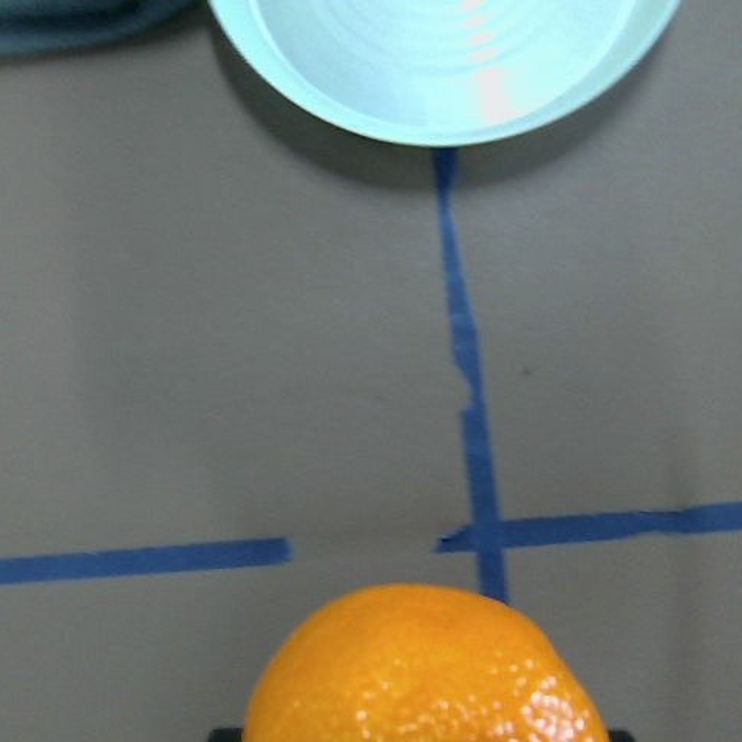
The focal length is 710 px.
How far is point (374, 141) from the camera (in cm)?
28.3
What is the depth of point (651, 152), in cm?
27.2
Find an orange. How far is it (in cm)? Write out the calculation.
Location: (394, 663)
Endpoints: (271, 663), (563, 663)
Apparent size = 563 − 271 = 292 px
Physical size ≈ 6.6 cm
Distance = focal length × physical size / apparent size = 710 × 6.6 / 292 = 16.0 cm
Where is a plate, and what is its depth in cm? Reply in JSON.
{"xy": [428, 73], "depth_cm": 28.1}
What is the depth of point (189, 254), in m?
0.28
